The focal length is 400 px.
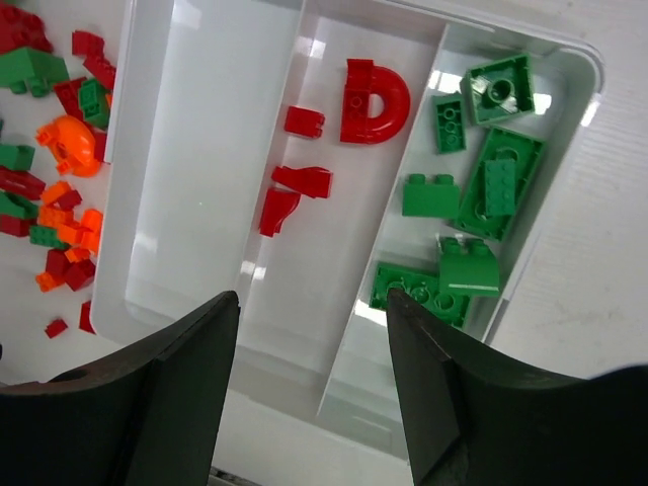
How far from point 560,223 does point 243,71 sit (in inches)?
9.10

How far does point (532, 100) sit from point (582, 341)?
6.55 inches

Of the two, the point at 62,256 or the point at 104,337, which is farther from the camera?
the point at 62,256

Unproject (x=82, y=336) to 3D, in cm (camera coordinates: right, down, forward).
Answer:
(-21.4, 8.0, 34.8)

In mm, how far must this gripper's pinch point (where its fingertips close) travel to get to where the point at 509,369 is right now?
85

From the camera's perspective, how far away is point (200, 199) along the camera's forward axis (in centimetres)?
29.4

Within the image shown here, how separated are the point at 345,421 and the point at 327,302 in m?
0.087

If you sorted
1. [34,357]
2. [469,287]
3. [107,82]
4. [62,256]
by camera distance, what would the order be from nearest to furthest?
[469,287], [107,82], [62,256], [34,357]

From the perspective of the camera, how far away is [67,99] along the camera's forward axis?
28.7 cm

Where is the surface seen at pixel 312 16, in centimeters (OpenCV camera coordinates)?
(-0.9, -14.3, 24.8)

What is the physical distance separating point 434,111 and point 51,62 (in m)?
0.272

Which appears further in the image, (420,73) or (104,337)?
(104,337)

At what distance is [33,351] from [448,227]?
377mm

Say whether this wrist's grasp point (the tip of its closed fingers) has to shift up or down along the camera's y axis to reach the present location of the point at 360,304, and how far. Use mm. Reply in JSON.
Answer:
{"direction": "down", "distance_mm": 22}

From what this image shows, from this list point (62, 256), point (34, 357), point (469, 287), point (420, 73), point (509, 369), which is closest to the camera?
point (509, 369)

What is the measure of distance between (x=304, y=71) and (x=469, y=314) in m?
0.191

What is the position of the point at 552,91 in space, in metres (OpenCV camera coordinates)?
(0.132, -0.090, 0.231)

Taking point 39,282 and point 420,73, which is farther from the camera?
point 39,282

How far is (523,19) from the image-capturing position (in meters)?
0.236

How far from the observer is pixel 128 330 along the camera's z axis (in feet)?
1.025

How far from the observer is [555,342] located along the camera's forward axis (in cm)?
27.3

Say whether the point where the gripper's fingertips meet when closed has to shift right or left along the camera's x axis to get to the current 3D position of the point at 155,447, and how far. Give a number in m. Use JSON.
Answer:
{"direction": "left", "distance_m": 0.028}

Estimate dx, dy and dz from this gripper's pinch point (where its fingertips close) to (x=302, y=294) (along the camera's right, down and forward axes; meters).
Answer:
(-0.012, 0.016, 0.145)

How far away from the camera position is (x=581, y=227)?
0.834 feet

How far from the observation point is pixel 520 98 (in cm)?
21.9

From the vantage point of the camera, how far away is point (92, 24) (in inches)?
11.27

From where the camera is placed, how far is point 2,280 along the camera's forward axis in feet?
1.152
